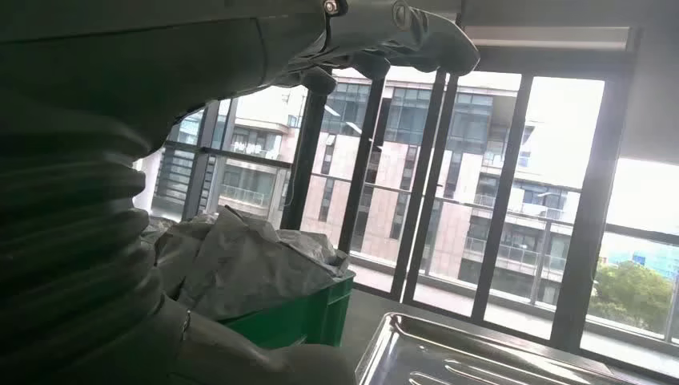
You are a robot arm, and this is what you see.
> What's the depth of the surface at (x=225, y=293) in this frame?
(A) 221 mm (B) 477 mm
A
